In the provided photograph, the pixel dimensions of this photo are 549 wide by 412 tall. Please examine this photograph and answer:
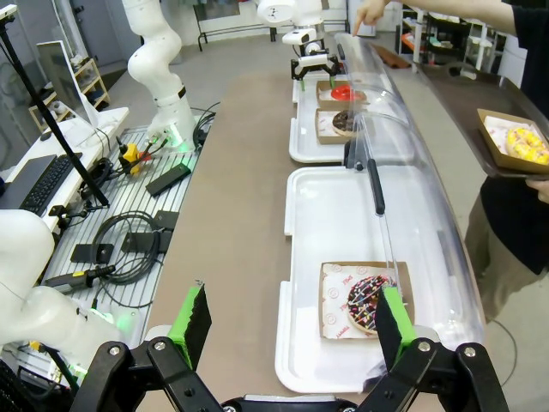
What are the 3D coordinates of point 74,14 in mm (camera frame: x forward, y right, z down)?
(3060, -2831, -2797)

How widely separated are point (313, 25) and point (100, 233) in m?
0.866

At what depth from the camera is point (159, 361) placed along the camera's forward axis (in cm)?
8.8

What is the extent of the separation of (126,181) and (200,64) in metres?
2.982

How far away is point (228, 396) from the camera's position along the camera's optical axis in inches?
16.29

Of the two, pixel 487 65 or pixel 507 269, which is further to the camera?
pixel 487 65

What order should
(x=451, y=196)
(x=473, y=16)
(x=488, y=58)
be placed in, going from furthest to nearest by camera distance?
(x=488, y=58), (x=451, y=196), (x=473, y=16)

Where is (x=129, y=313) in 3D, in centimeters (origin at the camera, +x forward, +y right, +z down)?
(67.3, -35.3, 24.5)

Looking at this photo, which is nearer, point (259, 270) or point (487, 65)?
point (259, 270)

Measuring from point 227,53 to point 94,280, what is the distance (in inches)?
142.17

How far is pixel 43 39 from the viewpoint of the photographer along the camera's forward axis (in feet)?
8.234

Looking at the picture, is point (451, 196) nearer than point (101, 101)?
Yes

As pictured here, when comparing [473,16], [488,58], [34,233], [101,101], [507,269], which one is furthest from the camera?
[101,101]

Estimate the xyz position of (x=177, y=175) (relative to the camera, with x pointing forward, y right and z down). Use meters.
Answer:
(0.973, -0.318, -0.121)

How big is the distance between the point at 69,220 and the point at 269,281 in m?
0.762

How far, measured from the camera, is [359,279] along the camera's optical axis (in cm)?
48.9

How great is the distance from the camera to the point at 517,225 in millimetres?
572

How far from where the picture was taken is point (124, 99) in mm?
3170

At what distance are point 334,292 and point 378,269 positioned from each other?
0.084 m

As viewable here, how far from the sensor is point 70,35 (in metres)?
3.067

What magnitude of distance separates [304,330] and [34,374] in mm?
731

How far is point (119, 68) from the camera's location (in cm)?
399.5

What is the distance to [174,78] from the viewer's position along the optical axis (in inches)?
36.67
